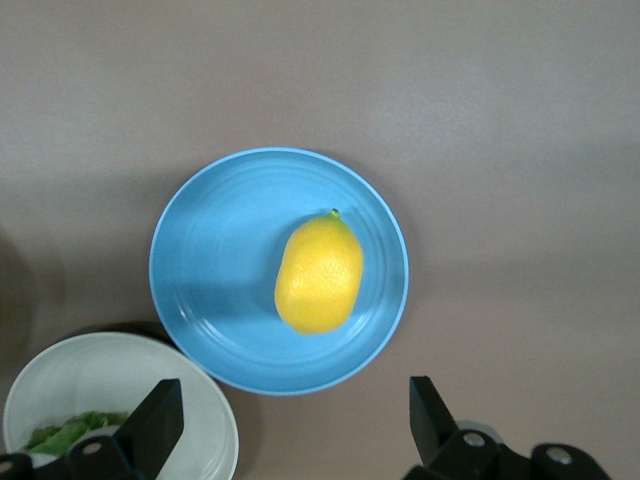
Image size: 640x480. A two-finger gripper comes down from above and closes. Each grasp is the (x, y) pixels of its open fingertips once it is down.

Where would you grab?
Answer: [[267, 258], [372, 280]]

